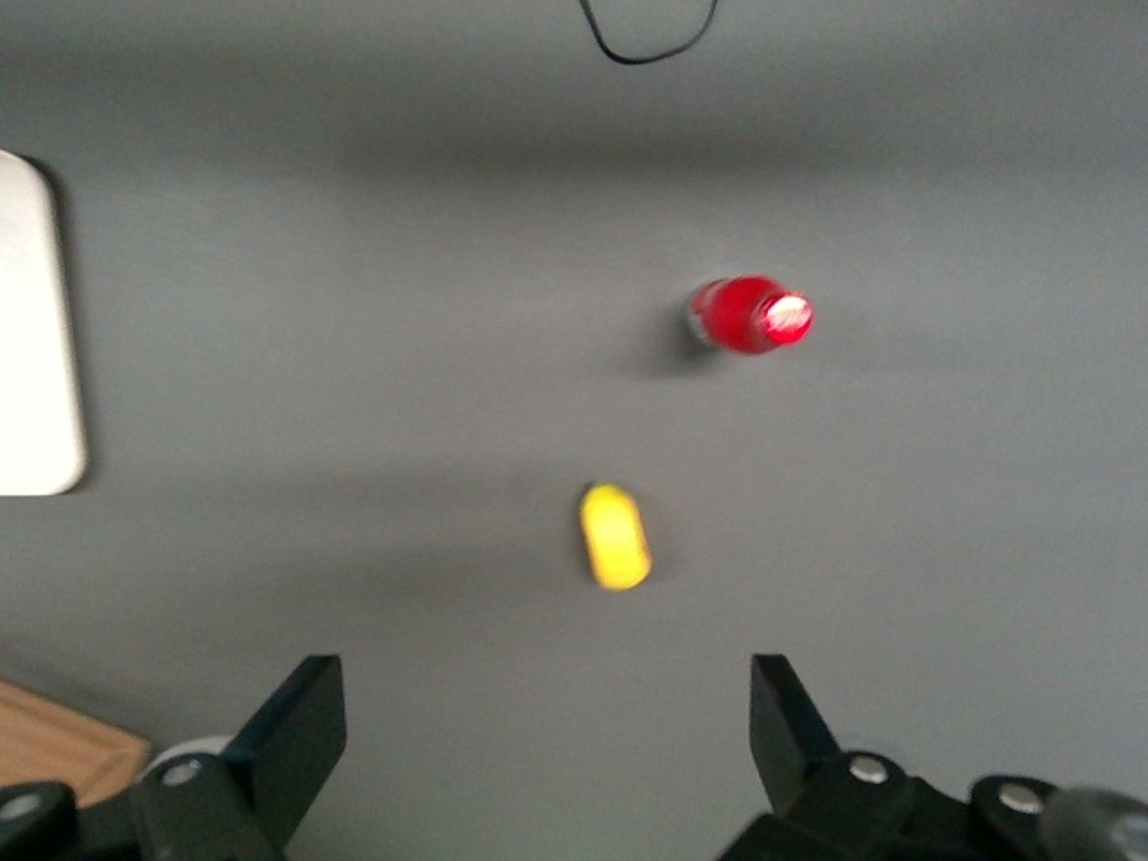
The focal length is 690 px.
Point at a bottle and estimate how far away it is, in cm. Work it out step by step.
Location: (747, 314)
Opposite edges: (749, 277), (749, 354)
Size in the image = 354 - 277 = 77 px
Physical size ≈ 4.8 cm
Depth = focal length * physical size / size in the image = 690 * 4.8 / 77 = 43.0 cm
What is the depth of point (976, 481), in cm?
57.3
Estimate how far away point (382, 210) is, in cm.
52.2
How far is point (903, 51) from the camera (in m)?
0.51
